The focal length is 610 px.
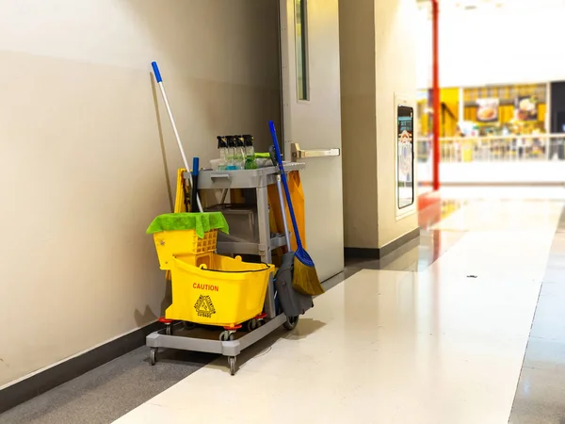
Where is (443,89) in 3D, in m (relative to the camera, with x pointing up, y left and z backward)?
(2.90, -3.81, -14.32)

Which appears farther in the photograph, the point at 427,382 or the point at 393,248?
the point at 393,248

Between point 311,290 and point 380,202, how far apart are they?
101 inches

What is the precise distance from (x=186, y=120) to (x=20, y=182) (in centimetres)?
128

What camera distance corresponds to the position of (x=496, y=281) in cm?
448

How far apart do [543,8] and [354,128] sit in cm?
875

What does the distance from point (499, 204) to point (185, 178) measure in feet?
23.7

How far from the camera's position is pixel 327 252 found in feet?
15.4

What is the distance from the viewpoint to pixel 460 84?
45.3 feet

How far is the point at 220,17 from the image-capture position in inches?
158

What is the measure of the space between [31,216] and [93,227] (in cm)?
38

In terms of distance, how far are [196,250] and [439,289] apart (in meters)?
2.04

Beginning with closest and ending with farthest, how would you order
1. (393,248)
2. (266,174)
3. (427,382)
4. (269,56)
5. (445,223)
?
(427,382) < (266,174) < (269,56) < (393,248) < (445,223)

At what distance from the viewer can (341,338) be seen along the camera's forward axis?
330 centimetres

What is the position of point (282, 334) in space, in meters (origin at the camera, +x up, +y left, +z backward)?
(-0.69, 0.00, -3.41)

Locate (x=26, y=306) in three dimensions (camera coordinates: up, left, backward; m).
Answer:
(-0.41, 1.10, -2.60)

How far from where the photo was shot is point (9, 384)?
8.23ft

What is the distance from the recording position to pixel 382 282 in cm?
459

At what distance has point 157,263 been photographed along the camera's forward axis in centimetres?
342

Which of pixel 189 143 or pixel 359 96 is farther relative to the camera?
pixel 359 96

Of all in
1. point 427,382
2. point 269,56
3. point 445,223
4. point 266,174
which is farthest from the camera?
point 445,223

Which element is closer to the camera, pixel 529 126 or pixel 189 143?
pixel 189 143

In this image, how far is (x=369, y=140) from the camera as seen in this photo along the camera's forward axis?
215 inches
